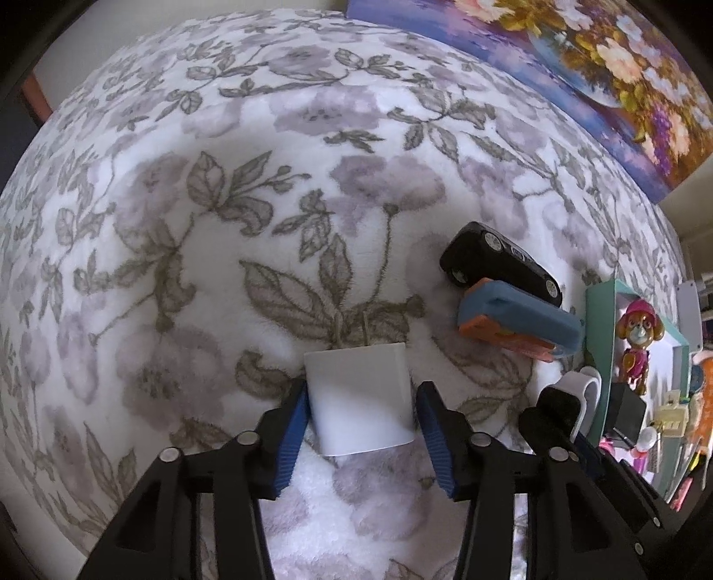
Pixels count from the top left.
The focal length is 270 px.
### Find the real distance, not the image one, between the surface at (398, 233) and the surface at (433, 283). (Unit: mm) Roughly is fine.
around 33 millimetres

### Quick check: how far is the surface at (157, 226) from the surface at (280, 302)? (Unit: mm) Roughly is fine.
around 95 millimetres

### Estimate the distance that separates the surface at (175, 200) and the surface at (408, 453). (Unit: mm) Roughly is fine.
around 196 millimetres

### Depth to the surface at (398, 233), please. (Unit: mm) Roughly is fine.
around 145 millimetres

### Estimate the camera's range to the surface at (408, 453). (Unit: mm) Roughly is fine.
around 125 millimetres

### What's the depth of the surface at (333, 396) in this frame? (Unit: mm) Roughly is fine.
around 108 millimetres

